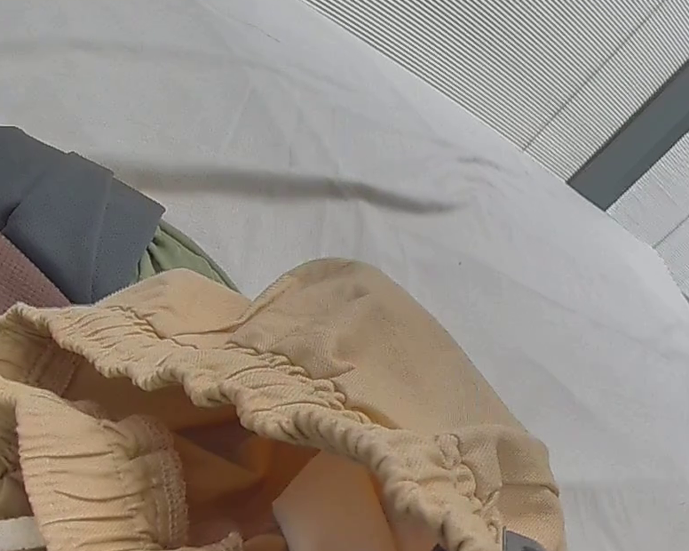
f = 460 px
Operator: Camera distance of the spot at pixel [537, 41]?
Robot: 1099mm.
Operator: how far away is the spot at pixel [397, 246] from the spot at pixel [668, 452]
Robot: roughly 450mm
Operator: how far is the spot at pixel [537, 41] from the spot at pixel [593, 181] in real life
Robot: Roughly 517mm in a straight line.
Operator: What's the distance to the spot at pixel [668, 452] from the camera position?
Robot: Estimated at 478mm.
Operator: Report the depth value at the spot at pixel [161, 79].
Robot: About 437mm.
Operator: Say the depth of the spot at pixel [637, 498].
Robot: The camera is 382mm from the spot at pixel [637, 498].
